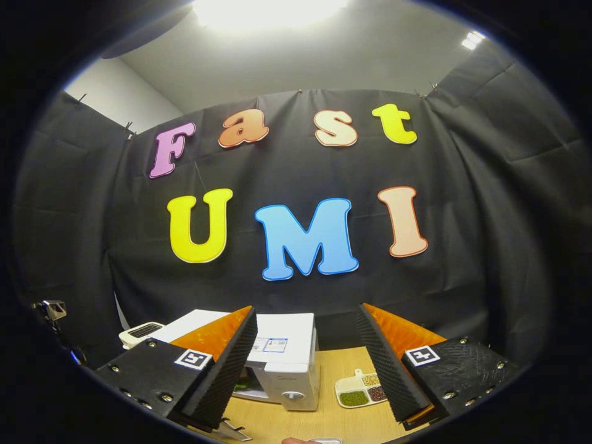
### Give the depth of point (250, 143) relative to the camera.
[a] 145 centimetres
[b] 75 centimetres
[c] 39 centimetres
[b]

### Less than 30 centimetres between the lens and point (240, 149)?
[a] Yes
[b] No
[b]

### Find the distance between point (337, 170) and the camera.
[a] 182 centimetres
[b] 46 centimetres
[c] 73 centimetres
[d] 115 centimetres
[c]

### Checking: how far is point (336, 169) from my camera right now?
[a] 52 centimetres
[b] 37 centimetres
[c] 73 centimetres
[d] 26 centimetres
[c]

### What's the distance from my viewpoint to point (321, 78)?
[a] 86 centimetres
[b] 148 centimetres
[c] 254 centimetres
[b]

